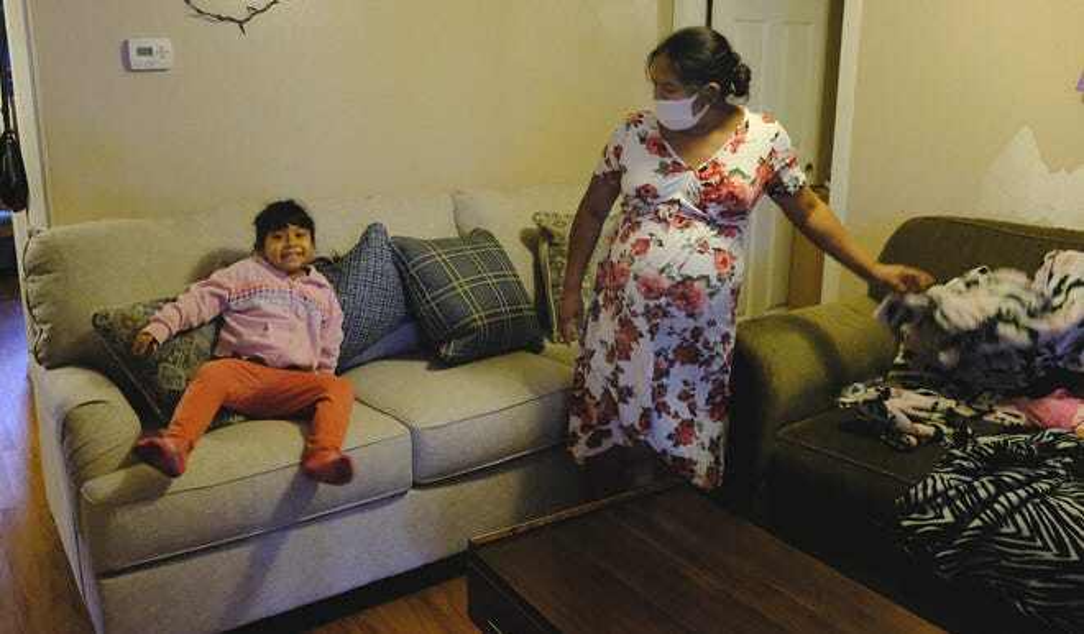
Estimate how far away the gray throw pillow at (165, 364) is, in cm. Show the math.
Edge pixels: (157, 298), (157, 427)
Real size: about 29.1 cm
Apparent size = 427 - 298 = 129 px
Focal length: about 940 px
Depth = focal length * real size / apparent size = 940 * 29.1 / 129 = 212.0 cm
